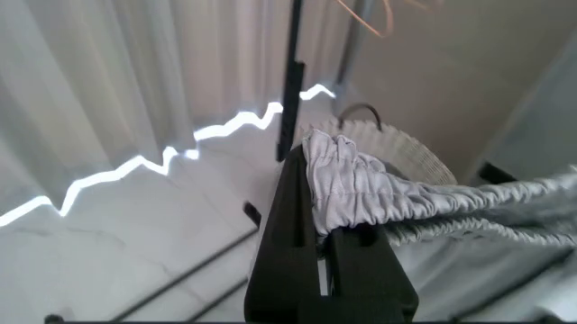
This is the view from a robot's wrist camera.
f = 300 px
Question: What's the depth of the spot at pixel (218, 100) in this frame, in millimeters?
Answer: About 1448 millimeters

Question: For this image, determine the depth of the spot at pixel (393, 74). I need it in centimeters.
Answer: About 143.7 centimeters

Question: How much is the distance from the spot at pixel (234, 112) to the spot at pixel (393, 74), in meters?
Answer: About 0.834 meters

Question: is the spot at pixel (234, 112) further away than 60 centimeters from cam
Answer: Yep

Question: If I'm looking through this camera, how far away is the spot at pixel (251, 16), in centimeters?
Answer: About 126.0 centimeters

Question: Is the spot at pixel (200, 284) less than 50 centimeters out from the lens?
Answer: Nope

